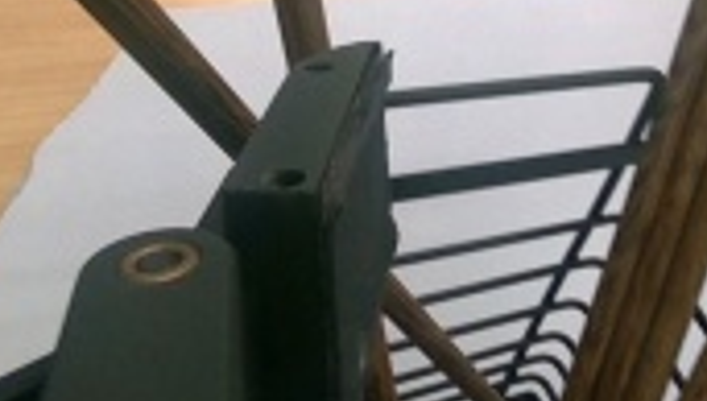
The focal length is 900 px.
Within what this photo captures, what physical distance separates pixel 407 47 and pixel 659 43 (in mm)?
121

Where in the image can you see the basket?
[514,84]

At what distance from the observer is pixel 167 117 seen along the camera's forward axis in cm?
33.3

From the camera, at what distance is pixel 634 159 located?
0.17 metres

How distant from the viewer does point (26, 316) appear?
0.912 ft

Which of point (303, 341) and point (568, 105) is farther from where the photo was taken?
point (568, 105)

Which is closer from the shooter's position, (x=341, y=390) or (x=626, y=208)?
(x=341, y=390)

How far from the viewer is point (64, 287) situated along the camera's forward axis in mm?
286

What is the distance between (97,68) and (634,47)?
0.747 feet

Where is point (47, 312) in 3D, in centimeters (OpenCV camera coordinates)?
(-8.7, 3.2, 28.0)

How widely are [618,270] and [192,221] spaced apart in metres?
0.18

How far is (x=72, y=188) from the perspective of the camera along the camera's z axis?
308mm

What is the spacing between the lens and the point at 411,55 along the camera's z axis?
0.37m

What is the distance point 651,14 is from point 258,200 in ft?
1.22

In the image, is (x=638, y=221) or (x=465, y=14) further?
(x=465, y=14)

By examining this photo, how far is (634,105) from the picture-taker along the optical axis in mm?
367

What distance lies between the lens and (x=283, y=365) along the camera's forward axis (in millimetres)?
84

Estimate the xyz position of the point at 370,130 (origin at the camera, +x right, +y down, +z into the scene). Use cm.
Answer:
(0.2, -0.7, 9.4)
